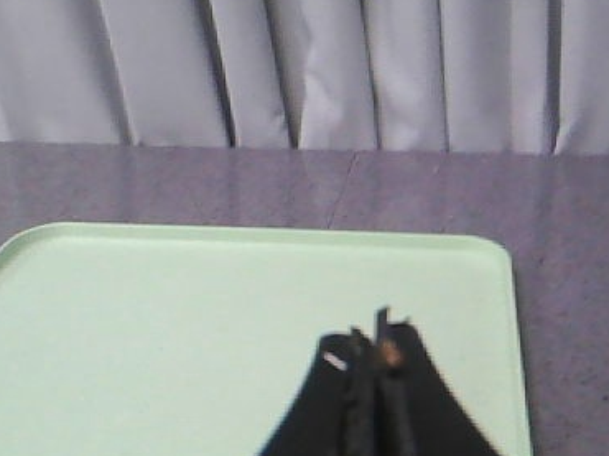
jaw tips to the light green tray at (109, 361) forward along the gripper's axis: 319 mm
lateral correction for the light green tray: 153 mm left
